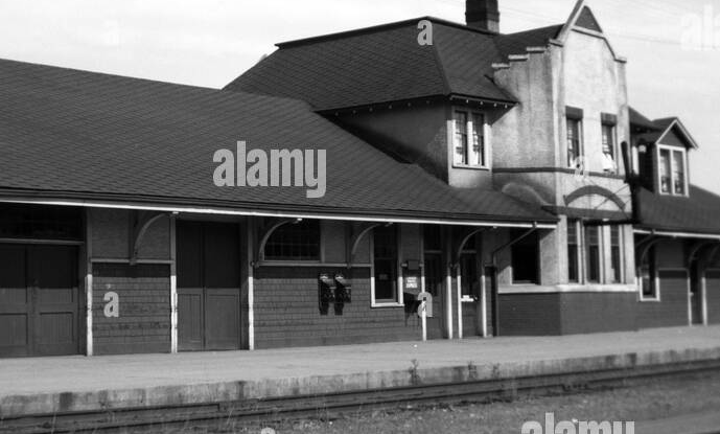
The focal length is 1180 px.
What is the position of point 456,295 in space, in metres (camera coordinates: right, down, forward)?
(2.44, 2.00, 30.45)

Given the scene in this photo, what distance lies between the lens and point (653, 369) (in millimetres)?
21952

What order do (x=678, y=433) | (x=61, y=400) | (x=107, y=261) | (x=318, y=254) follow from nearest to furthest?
(x=678, y=433) → (x=61, y=400) → (x=107, y=261) → (x=318, y=254)

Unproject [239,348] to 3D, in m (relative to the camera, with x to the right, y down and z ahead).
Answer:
(-2.51, 2.75, 24.60)

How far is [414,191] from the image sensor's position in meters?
28.7

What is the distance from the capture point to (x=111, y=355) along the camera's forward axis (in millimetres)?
21553

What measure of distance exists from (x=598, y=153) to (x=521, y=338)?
6.40 m

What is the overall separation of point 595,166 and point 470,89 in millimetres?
4762

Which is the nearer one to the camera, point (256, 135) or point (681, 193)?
point (256, 135)

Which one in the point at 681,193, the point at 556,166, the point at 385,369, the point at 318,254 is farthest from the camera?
the point at 681,193

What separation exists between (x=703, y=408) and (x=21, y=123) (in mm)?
13590

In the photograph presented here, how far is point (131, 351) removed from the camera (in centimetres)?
2212

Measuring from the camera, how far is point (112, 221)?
2183cm

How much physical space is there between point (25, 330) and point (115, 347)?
6.13 feet

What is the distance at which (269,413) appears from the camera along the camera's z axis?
14.4 meters

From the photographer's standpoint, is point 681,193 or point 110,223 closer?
point 110,223

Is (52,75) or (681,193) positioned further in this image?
(681,193)

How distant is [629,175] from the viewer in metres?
33.3

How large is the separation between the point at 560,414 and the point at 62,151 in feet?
35.8

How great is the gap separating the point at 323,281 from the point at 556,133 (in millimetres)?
9237

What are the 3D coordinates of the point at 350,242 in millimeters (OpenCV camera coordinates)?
(-221, 570, 26952)

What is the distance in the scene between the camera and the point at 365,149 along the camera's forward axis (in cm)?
3087

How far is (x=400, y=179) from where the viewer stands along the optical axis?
29.3 metres
